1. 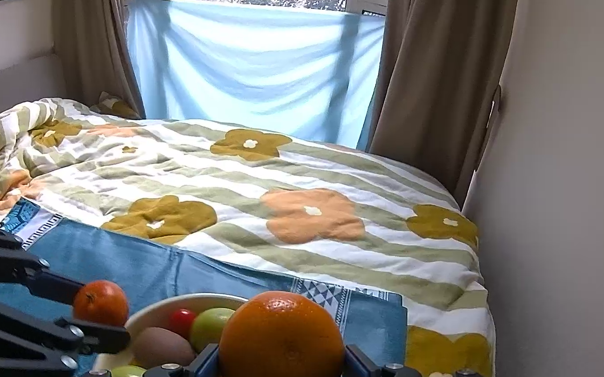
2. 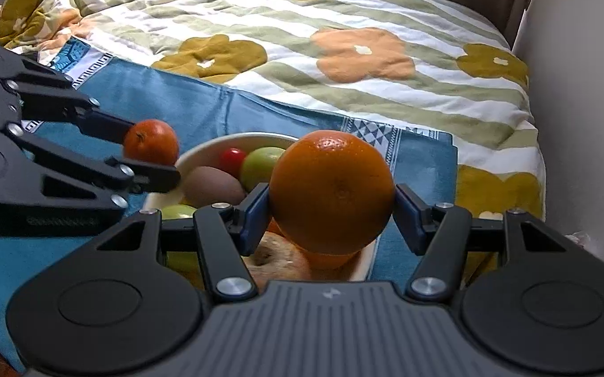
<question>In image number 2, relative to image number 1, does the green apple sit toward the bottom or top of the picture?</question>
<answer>top</answer>
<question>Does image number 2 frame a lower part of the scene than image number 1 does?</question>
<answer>yes</answer>
